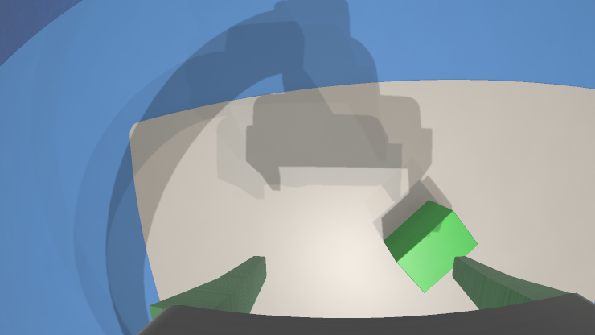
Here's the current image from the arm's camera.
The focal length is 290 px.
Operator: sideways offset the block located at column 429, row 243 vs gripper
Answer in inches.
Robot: Maybe 1.9 in to the right.
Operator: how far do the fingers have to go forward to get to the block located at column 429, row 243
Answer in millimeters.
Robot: Estimated 38 mm.
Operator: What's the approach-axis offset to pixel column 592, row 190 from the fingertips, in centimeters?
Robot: Approximately 8.9 cm.
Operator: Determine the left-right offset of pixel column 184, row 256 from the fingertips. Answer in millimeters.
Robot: Something like 147 mm to the left.
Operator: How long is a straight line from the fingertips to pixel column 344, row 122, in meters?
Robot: The fingertips are 0.121 m from pixel column 344, row 122.
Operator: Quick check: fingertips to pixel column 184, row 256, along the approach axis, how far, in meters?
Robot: 0.088 m along the approach axis.
